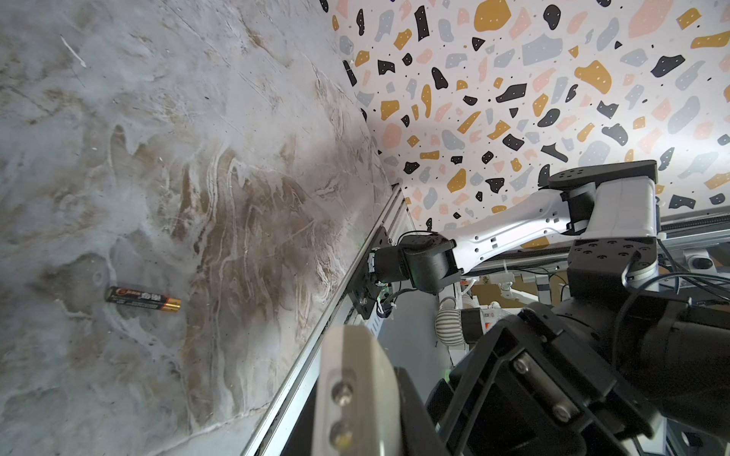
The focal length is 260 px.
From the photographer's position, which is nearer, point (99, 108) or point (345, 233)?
point (99, 108)

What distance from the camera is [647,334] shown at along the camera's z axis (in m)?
0.162

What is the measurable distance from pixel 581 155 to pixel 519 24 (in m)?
0.300

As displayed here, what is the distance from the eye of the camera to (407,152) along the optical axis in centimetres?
68.6

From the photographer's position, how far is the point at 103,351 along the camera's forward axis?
0.541 ft

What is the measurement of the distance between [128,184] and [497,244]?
0.448 metres

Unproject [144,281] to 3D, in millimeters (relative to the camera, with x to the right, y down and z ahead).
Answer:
(-160, 28, 190)

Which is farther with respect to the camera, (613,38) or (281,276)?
(613,38)

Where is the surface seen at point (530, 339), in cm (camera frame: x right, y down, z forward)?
(9.1, 4.9, 13.5)

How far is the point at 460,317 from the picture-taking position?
2.403ft

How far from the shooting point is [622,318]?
0.605ft

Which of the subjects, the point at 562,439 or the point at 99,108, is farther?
the point at 99,108

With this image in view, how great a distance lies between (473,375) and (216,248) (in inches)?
9.06

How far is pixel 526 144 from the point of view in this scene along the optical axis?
60.5 centimetres

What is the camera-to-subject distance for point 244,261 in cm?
26.4

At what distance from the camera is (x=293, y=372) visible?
11.44 inches

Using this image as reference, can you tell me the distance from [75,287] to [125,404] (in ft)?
0.255
